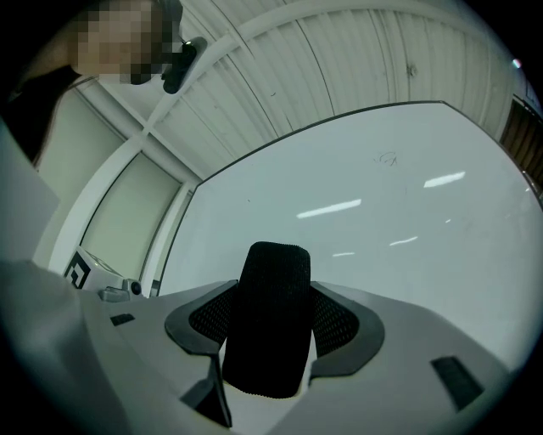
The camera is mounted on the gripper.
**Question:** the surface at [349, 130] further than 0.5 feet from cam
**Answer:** Yes

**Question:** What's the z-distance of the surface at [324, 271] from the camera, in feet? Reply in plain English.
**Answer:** 0.6 feet or so.

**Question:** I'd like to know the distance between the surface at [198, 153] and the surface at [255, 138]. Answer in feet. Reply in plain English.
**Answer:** Estimated: 2.9 feet.

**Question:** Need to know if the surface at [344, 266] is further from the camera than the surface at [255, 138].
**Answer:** No

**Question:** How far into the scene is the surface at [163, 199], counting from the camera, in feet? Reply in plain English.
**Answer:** Around 5.3 feet.

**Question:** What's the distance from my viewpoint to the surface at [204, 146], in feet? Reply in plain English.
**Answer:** Maybe 5.0 feet.

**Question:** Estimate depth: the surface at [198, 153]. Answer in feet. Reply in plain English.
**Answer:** 5.3 feet, roughly.

